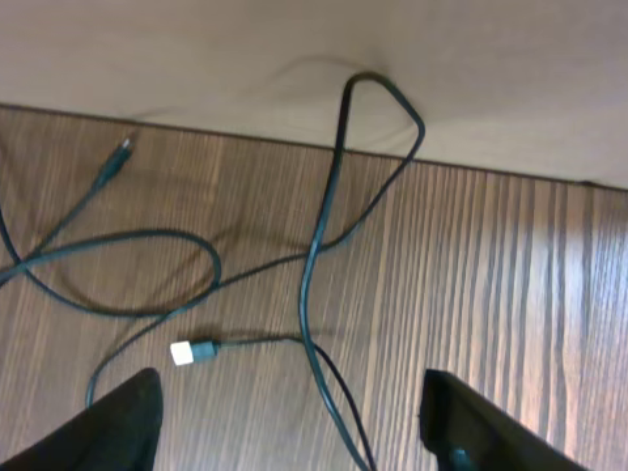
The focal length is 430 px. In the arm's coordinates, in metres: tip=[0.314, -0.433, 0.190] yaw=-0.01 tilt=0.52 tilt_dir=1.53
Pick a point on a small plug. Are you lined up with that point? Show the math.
Small plug: at (121, 156)
Spot straight below the gripper: (293, 312)
Error right in the image ≈ -0.123 m
Error up in the image ≈ 0.108 m
Image right, in the arm's axes = (cos(yaw), sin(yaw)) = (cos(-0.01), sin(-0.01)) = (1.000, -0.010)
Image up, in the arm's axes = (-sin(yaw), cos(yaw)) = (0.010, 1.000)
Move = error right × image right + error up × image up = -0.123 × (1.000, -0.010) + 0.108 × (0.010, 1.000) = (-0.122, 0.109) m
Goal = tip + move = (0.314, -0.433) + (-0.122, 0.109) = (0.192, -0.324) m
Distance to move = √((-0.122)² + 0.109²) = 0.164 m
Lined up (within 0.02 m)? 0.164 ≥ 0.02, so no
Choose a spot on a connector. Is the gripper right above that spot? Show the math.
Connector: at (190, 352)
Spot straight below the gripper: (293, 312)
Error right in the image ≈ -0.069 m
Error up in the image ≈ -0.027 m
Image right, in the arm's axes = (cos(yaw), sin(yaw)) = (cos(-0.01), sin(-0.01)) = (1.000, -0.010)
Image up, in the arm's axes = (-sin(yaw), cos(yaw)) = (0.010, 1.000)
Move = error right × image right + error up × image up = -0.069 × (1.000, -0.010) + (-0.027) × (0.010, 1.000) = (-0.069, -0.026) m
Goal = tip + move = (0.314, -0.433) + (-0.069, -0.026) = (0.245, -0.459) m
Distance to move = √((-0.069)² + (-0.026)²) = 0.074 m
Lined up (within 0.02 m)? 0.074 ≥ 0.02, so no
